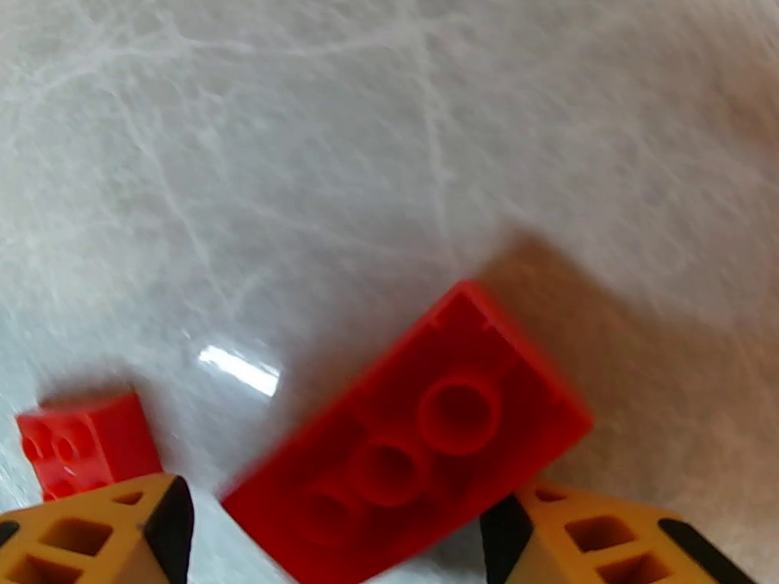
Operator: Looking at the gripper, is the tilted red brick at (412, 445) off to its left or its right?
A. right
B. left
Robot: A
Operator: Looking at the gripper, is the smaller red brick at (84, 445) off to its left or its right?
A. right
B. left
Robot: B
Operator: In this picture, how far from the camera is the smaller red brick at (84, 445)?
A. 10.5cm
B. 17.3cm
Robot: A
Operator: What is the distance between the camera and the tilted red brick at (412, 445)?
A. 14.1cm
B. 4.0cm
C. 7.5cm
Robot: C
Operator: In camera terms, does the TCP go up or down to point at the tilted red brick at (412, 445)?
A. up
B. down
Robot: A
